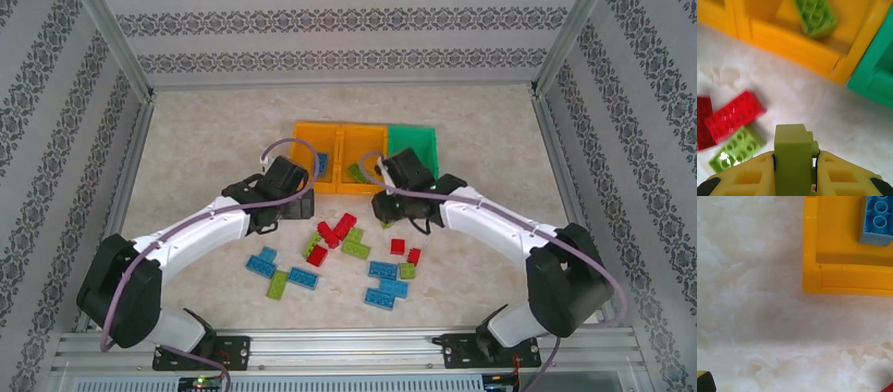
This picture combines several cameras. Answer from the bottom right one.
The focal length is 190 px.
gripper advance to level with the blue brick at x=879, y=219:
13.9 centimeters
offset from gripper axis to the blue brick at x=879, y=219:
7.2 centimeters right / 7.3 centimeters up
